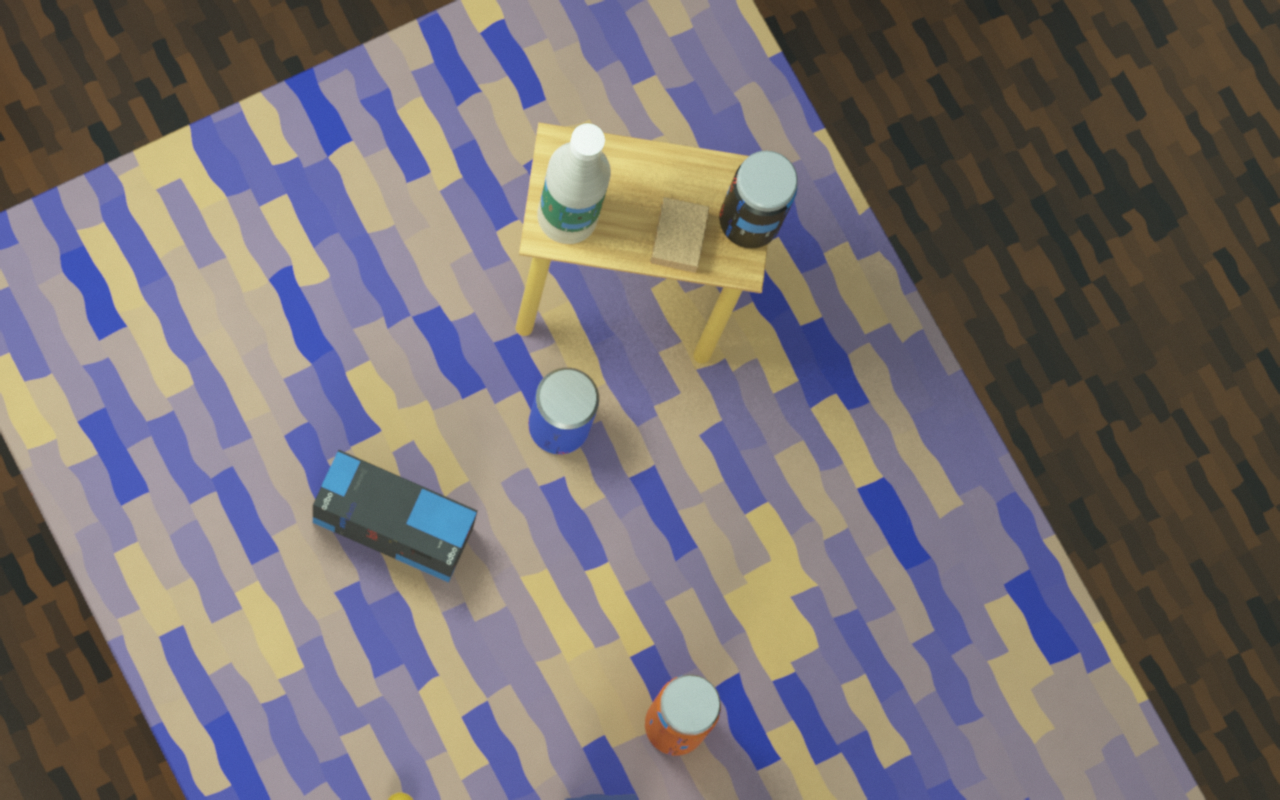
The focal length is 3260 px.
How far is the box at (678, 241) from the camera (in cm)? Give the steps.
Real span ≈ 6.7 cm
Edges: (673, 267), (686, 202)
Span in the image = √((686 − 673)² + (267 − 202)²) = 66 px
Depth = focal length × real span ÷ span in the image = 3260 × 6.7 ÷ 66 = 330.9 cm
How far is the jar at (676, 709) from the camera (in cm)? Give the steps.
Real span ≈ 6.3 cm
Edges: (658, 694), (707, 734)
Span in the image = √((707 − 658)² + (734 − 694)²) = 63 px
Depth = focal length × real span ÷ span in the image = 3260 × 6.3 ÷ 63 = 326.0 cm
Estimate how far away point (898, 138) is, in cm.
439.5
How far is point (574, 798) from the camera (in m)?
3.29
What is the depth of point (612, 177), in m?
3.24
